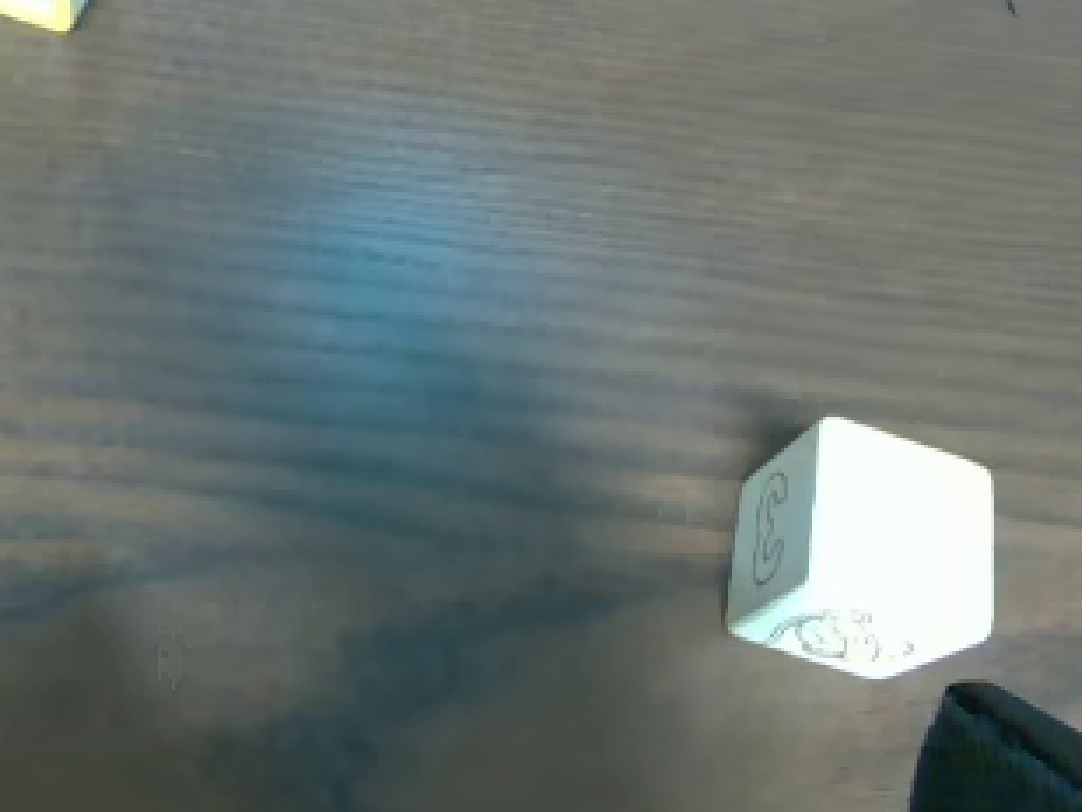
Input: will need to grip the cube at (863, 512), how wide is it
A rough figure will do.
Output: 41 mm
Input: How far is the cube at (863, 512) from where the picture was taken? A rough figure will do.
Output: 174 mm
